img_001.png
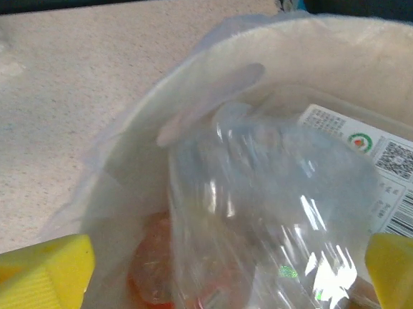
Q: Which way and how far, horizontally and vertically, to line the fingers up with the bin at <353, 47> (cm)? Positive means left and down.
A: (-7.8, -4.9)
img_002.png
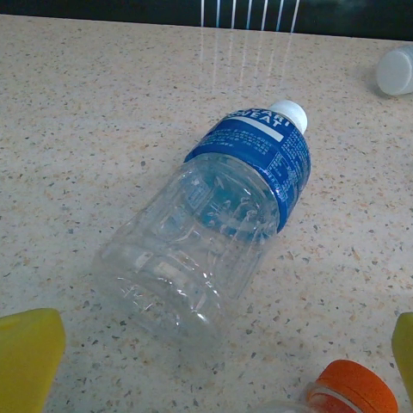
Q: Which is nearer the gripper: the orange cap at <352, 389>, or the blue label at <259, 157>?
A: orange cap
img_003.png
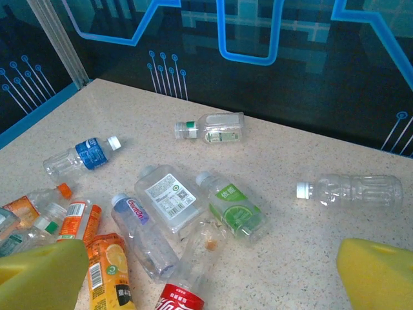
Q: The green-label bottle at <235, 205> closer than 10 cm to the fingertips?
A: No
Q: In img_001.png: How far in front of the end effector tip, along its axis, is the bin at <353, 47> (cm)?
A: 11.4
